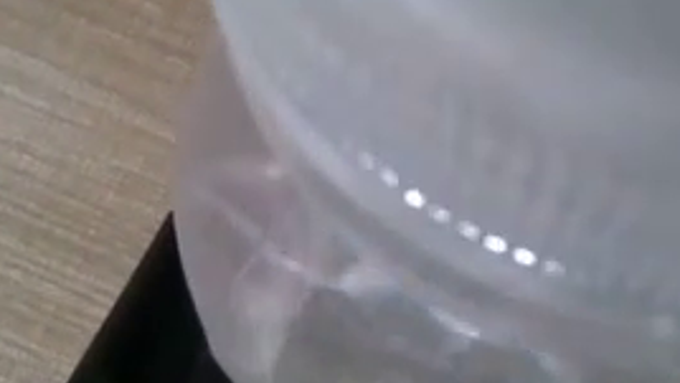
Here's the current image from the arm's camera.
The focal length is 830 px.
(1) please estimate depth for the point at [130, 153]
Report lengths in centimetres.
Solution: 22.7 centimetres.
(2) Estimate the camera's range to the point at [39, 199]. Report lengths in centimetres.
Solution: 22.1 centimetres.
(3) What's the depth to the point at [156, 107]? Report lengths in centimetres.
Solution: 23.1 centimetres.
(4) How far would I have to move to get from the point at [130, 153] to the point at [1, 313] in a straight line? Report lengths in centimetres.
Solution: 5.1 centimetres.
